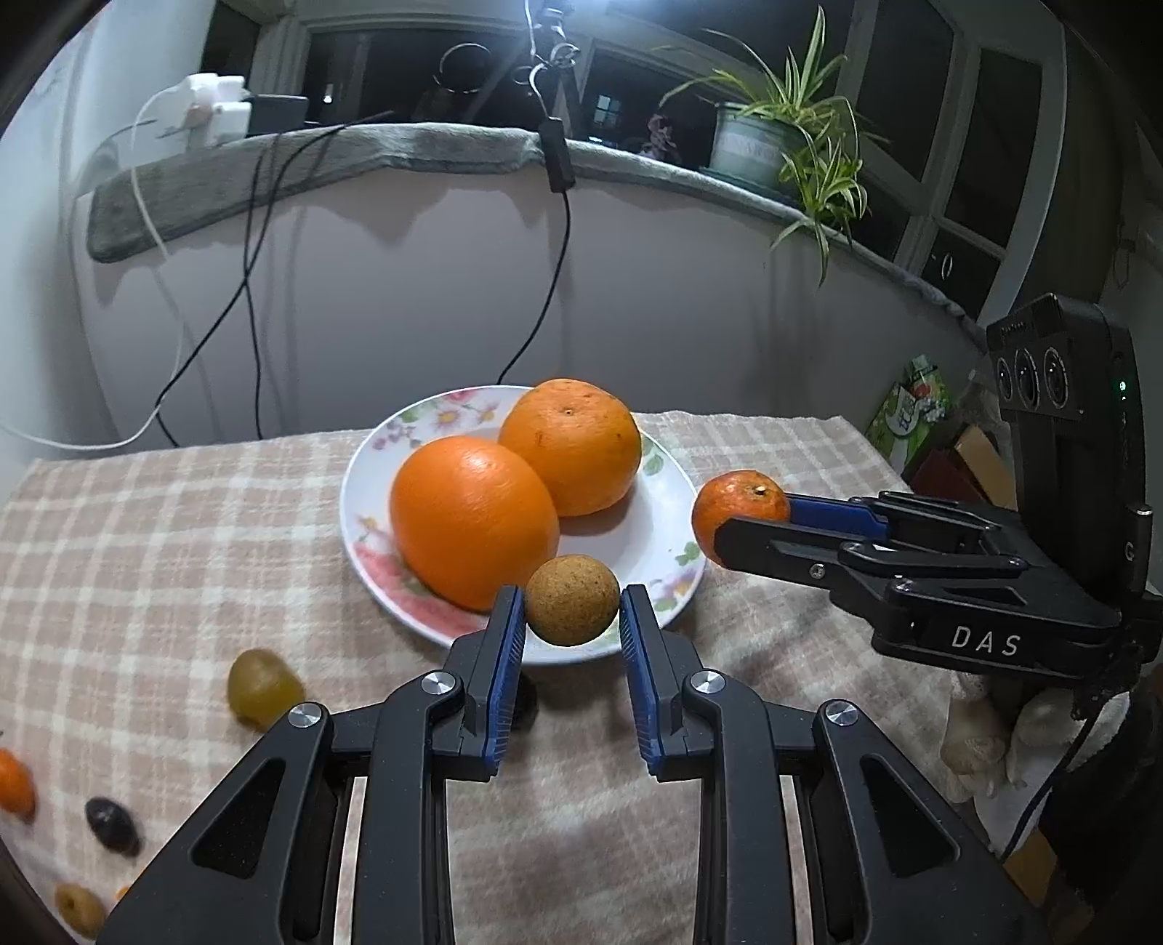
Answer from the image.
Input: For my lab report, what is the width of the small brown round fruit at (x=571, y=599)? Reply in plain English.
Output: That'd be about 2.4 cm.
Input: In this image, which is closer: the flowered white plate or the green-yellow fruit at (x=262, y=688)? Reply in plain English.
Output: The closer one is the green-yellow fruit.
Input: Find which of the small brown round fruit at (x=571, y=599) and the potted plant lies farther from the camera. Reply in plain English.
Output: The potted plant is farther.
